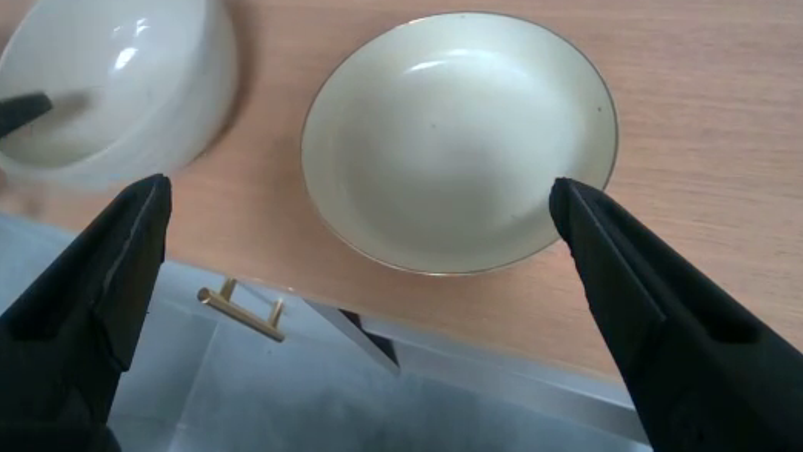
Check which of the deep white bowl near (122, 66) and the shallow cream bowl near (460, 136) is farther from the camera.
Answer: The deep white bowl, by depth.
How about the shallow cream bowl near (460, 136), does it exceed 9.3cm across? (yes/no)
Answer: yes
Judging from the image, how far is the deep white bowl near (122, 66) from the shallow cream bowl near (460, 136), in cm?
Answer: Approximately 27.1cm.
